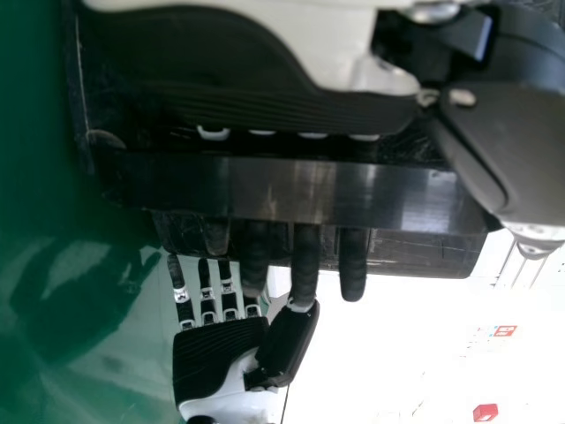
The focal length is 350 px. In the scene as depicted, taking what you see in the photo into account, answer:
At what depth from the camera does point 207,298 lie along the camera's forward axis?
0.840 ft

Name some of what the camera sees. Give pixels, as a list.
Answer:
- long glossy black handle (301, 193)
